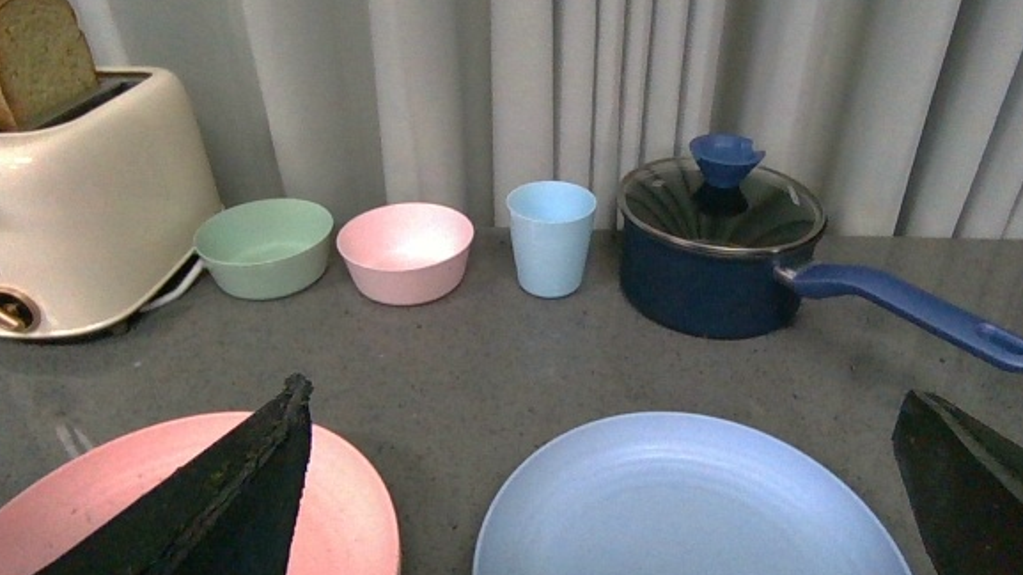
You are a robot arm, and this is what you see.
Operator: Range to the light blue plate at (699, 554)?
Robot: about 39.1 centimetres
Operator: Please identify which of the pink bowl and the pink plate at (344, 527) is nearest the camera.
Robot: the pink plate
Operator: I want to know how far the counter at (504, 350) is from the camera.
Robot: about 55.5 centimetres
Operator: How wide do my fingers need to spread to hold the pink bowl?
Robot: about 11.0 centimetres
